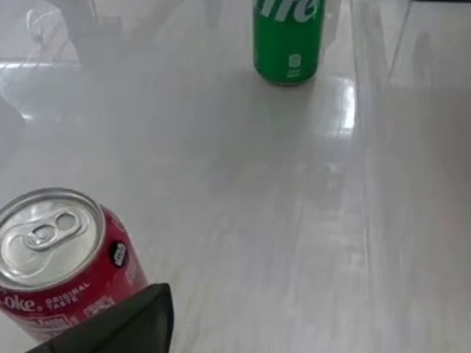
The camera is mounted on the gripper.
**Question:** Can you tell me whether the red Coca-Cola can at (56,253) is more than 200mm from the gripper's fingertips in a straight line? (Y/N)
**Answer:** N

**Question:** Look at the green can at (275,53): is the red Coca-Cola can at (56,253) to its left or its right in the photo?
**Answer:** Left

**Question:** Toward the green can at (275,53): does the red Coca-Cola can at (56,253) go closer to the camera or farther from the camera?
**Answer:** Farther

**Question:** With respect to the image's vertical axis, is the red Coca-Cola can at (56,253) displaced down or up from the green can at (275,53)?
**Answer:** Down

